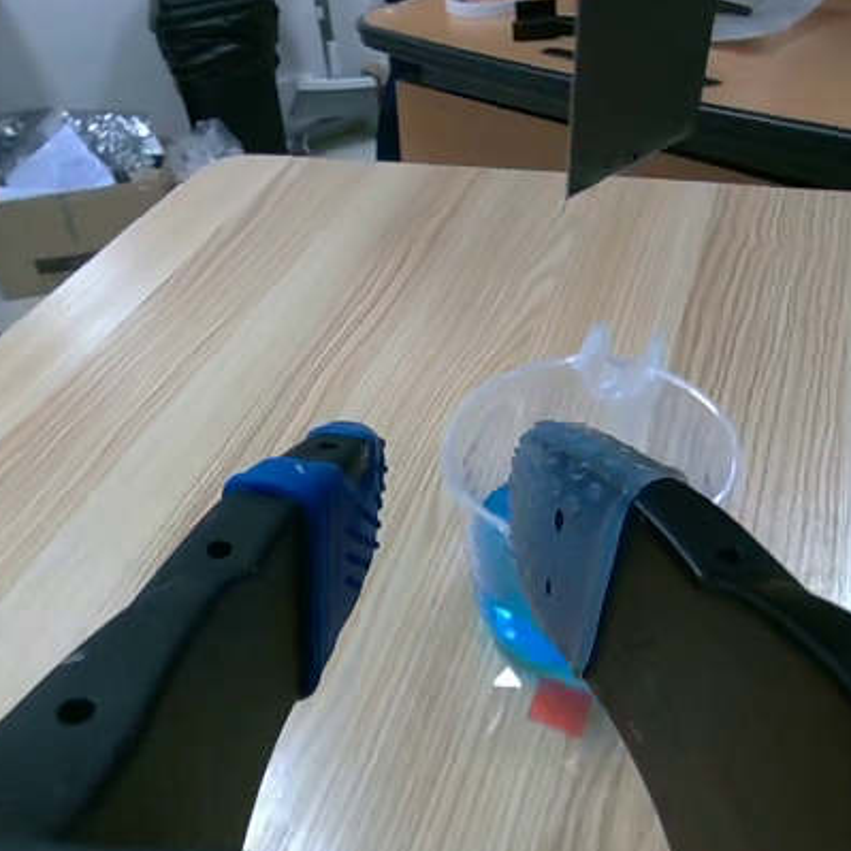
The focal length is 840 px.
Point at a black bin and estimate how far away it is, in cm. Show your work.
Pixel: (216, 18)
Endpoints: (162, 52), (275, 45)
Span in the image = √((275 - 162)² + (52 - 45)²) = 113 px
Physical span ≈ 28.5 cm
Distance from the camera = focal length · physical span / span in the image = 840 · 28.5 / 113 = 211.9 cm
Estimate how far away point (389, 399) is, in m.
0.433
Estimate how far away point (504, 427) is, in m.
0.298
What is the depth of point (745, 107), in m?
0.600
